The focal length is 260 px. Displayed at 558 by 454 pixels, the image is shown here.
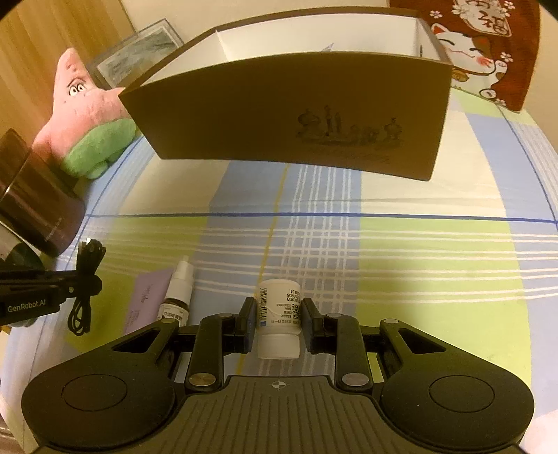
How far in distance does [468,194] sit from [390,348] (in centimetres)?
20.2

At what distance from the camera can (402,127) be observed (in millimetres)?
173

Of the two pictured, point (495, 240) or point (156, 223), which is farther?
point (156, 223)

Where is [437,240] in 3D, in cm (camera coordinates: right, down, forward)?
(12.8, -0.1, 18.2)

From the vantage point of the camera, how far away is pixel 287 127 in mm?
217

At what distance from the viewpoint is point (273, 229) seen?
0.225 m

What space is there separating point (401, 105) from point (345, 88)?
4.4 cm

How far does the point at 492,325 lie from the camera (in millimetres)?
135

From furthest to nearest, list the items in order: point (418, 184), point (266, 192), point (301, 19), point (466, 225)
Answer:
1. point (301, 19)
2. point (266, 192)
3. point (418, 184)
4. point (466, 225)

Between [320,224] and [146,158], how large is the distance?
291 millimetres

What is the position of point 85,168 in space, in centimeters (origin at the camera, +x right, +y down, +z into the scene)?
(-31.6, -11.9, 33.1)

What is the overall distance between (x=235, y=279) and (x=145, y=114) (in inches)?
8.78

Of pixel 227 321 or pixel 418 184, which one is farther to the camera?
pixel 418 184

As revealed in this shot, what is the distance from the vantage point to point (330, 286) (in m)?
0.187

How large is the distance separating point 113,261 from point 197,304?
135 mm

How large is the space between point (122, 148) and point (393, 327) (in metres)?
0.467

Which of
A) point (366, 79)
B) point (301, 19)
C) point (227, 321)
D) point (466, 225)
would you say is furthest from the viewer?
point (301, 19)

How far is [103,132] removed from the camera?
12.36 inches

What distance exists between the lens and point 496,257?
158 millimetres

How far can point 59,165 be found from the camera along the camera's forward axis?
298 mm

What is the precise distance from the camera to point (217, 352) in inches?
2.77

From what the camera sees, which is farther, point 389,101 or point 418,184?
point 418,184

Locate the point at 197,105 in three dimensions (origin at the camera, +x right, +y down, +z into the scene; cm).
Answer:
(-7.9, -13.2, 22.2)
